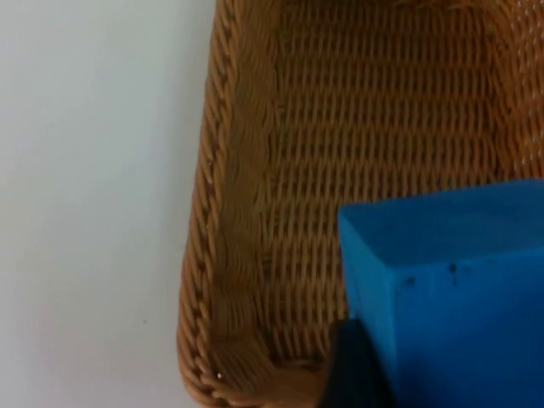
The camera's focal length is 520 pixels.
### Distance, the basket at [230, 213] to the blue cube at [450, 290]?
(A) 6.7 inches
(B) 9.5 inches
A

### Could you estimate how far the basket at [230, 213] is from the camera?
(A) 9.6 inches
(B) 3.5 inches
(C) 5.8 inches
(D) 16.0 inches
A

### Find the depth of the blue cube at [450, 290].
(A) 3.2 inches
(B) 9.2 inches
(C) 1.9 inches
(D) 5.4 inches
A

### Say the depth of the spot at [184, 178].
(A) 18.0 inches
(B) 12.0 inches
B

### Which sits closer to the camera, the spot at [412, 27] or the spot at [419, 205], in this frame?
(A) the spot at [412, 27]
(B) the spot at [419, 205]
B

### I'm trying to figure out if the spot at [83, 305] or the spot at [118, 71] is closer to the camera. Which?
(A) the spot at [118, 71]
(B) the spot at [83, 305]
B

